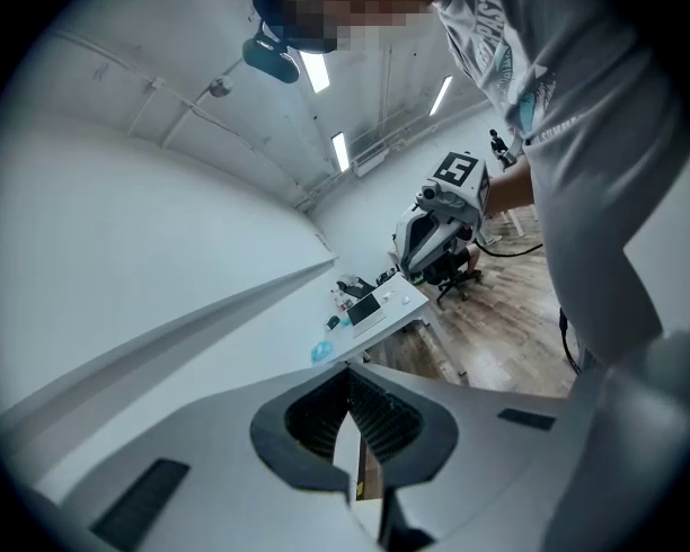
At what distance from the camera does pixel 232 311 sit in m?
0.87

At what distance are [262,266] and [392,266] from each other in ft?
10.57

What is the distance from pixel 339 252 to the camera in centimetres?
403.7

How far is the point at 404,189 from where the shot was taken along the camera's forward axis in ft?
11.51

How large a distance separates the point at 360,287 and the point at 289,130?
2.35 meters

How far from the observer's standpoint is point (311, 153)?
249.1 cm

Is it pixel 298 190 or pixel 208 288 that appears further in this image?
pixel 298 190

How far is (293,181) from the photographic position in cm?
253.5

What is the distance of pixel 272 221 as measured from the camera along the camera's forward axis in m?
1.90

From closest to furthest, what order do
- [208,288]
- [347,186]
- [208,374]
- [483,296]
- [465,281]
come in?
[208,374] < [208,288] < [483,296] < [465,281] < [347,186]

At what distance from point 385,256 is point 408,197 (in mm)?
1456

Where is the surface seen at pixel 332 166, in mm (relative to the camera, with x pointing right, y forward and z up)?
(-268, 3119, 2233)

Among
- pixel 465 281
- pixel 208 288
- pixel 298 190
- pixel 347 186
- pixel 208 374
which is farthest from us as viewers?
pixel 347 186

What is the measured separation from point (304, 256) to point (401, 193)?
9.224ft

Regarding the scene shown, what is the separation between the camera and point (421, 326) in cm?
177.9

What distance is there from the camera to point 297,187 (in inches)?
107.58

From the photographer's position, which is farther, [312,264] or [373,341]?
[312,264]

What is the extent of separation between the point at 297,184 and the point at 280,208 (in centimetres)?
57.8

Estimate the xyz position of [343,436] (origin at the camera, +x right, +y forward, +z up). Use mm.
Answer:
(-15, 861, -1049)

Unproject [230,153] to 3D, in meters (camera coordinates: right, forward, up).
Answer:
(-1.199, 1.375, 1.286)

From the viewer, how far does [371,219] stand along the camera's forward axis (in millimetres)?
3755

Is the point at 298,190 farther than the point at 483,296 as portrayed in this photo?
Yes

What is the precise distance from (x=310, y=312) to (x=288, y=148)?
2.34m
